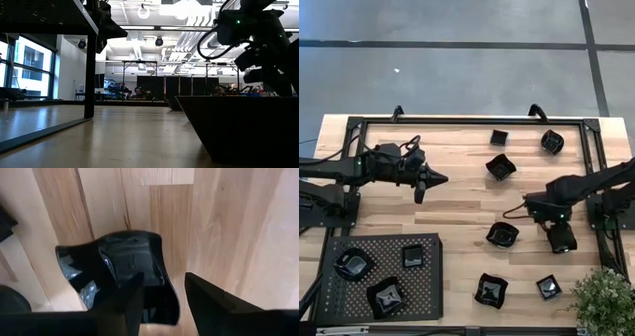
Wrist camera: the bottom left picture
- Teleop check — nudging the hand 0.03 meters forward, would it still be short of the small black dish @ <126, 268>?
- No.
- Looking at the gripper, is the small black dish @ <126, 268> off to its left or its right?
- Left.
